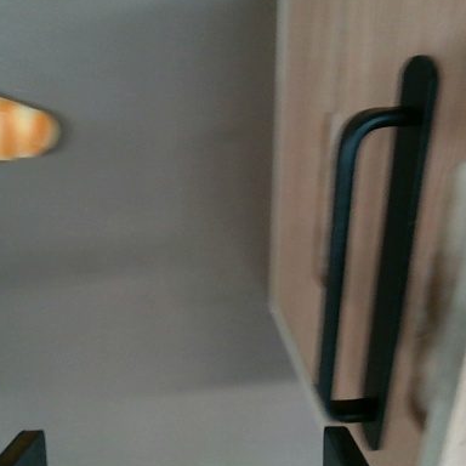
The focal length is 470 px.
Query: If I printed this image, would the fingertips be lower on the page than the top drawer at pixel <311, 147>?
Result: yes
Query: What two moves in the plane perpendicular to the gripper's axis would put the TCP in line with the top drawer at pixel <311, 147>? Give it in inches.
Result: right: 3 in, then up: 4 in
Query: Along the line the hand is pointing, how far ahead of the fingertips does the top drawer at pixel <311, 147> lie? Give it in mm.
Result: 209 mm
